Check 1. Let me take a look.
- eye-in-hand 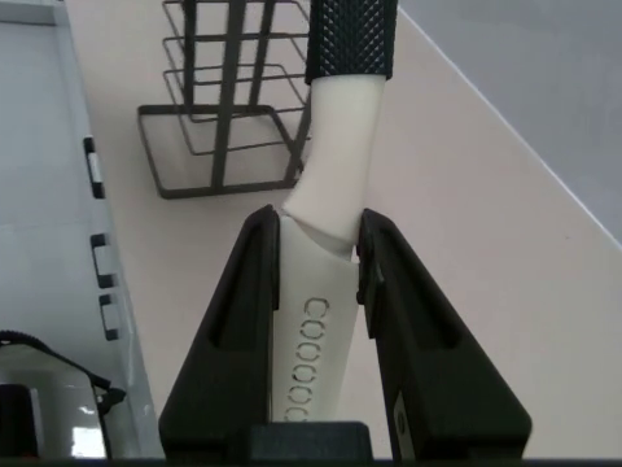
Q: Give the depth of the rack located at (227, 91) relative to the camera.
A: About 0.306 m.
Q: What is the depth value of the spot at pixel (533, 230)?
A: 0.474 m, roughly.
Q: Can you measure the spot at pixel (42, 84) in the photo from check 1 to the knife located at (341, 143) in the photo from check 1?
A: Around 1.673 m, point to point.
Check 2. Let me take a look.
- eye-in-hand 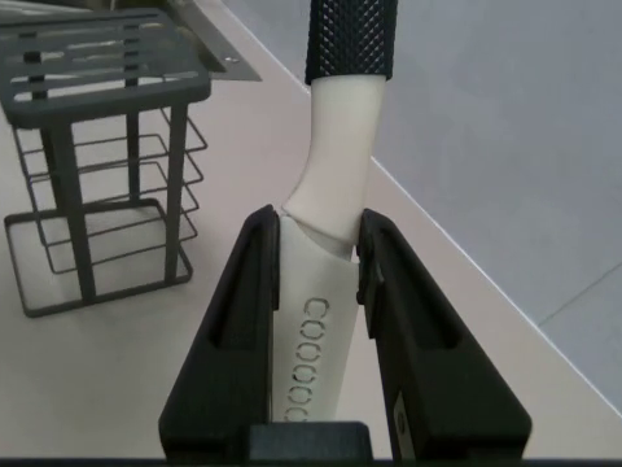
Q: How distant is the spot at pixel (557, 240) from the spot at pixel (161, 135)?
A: About 0.529 m.
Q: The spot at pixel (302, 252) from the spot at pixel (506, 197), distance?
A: It's about 0.555 m.
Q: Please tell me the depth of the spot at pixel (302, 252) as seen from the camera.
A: Looks like 0.116 m.
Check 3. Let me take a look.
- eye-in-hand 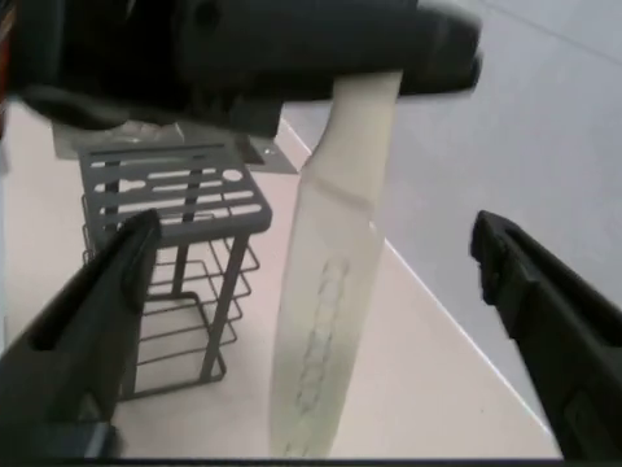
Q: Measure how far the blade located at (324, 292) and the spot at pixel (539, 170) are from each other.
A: Somewhere around 0.570 m.
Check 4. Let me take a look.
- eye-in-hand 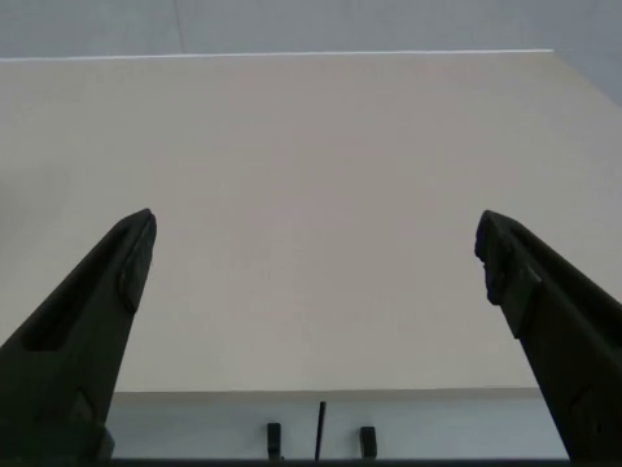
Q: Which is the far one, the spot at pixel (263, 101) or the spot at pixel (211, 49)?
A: The spot at pixel (211, 49) is further.
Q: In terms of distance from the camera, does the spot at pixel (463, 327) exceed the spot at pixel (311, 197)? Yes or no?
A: No
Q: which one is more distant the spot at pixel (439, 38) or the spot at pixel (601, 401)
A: Looks like the spot at pixel (439, 38).
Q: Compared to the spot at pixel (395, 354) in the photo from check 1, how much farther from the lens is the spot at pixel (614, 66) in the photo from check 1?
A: Depth difference is 0.467 m.
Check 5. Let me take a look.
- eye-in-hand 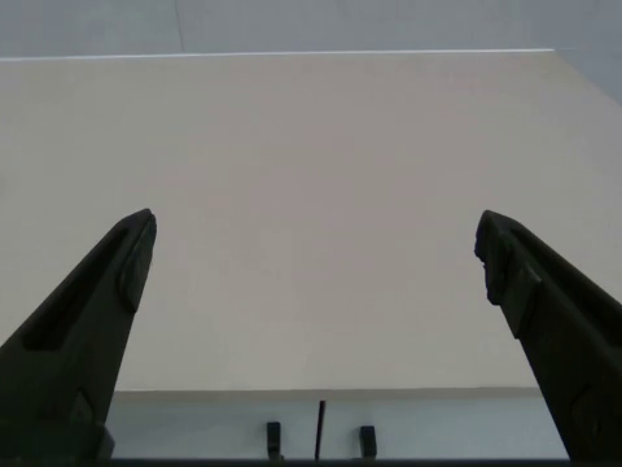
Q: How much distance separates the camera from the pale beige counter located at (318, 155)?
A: About 0.484 m from the camera.
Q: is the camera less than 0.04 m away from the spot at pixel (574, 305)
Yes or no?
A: No
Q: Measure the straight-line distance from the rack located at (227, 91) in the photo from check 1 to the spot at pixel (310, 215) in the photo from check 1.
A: Around 0.226 m, point to point.
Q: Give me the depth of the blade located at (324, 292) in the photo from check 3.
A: It's 0.113 m away.
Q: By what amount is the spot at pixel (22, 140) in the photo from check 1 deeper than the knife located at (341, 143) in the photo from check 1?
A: The spot at pixel (22, 140) in the photo from check 1 sits 1.179 m further back.
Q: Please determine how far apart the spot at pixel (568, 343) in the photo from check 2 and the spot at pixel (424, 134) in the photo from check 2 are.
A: Close to 0.357 m.
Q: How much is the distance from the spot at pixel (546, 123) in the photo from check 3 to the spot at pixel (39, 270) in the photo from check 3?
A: Around 0.649 m.
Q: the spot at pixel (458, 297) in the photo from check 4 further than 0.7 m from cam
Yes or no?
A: No
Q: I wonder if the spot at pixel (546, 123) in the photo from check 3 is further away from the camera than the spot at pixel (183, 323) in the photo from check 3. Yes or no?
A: Yes
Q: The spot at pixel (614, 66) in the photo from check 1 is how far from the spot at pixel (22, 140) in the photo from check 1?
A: I get 1.491 m.
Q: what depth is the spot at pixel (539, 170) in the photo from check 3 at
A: Its depth is about 0.586 m.
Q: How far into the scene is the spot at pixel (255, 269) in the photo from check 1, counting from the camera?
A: The depth is 0.099 m.
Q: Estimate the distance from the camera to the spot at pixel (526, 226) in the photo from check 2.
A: The spot at pixel (526, 226) in the photo from check 2 sits about 0.585 m away.
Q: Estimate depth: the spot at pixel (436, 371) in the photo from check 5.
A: 0.318 m or so.
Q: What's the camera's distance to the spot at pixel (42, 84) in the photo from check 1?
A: Depth: 1.402 m.
